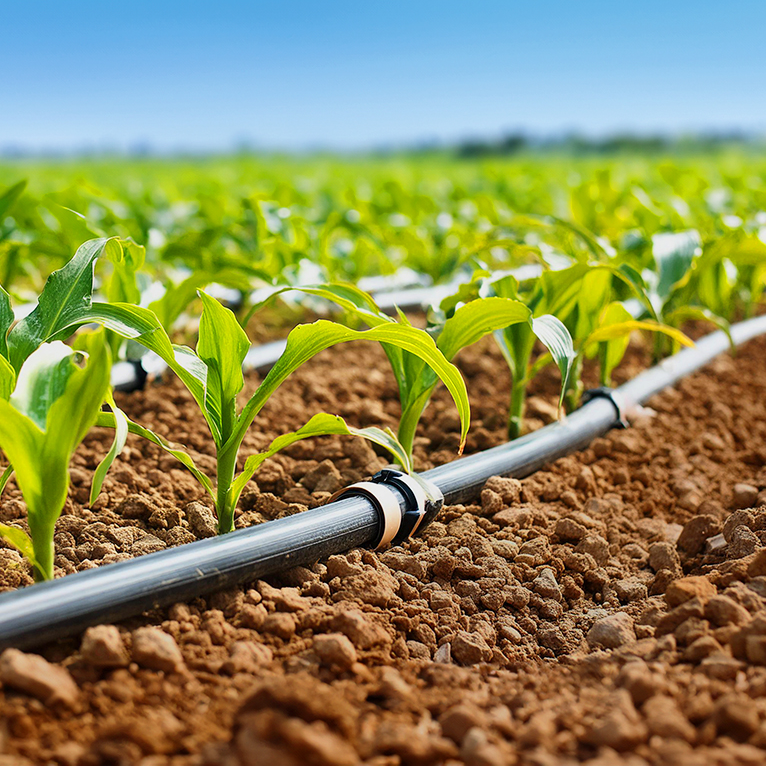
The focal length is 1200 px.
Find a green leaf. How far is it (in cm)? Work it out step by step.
Position in the image: (336, 335)
Opposite edges: (267, 374), (449, 362)
Span in the image = √((449 - 267)² + (374 - 362)²) = 182 px
Physical span ≈ 5.7 cm
Distance = focal length × physical span / span in the image = 1200 × 5.7 / 182 = 37.6 cm
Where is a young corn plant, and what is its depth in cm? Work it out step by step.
Position in the image: (230, 381)
Opposite edges: (101, 415), (463, 390)
Span in the image = √((463 - 101)² + (415 - 390)²) = 363 px
Physical span ≈ 11.5 cm
Distance = focal length × physical span / span in the image = 1200 × 11.5 / 363 = 38.0 cm
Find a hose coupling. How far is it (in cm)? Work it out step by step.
Position in the image: (398, 503)
Opposite edges: (337, 492), (438, 513)
Span in the image = √((438 - 337)² + (513 - 492)²) = 103 px
Physical span ≈ 3.4 cm
Distance = focal length × physical span / span in the image = 1200 × 3.4 / 103 = 39.6 cm
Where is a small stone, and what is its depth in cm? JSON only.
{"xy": [37, 678], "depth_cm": 29.9}
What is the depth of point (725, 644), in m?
0.330
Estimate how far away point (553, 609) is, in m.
0.373
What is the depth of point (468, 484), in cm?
42.3
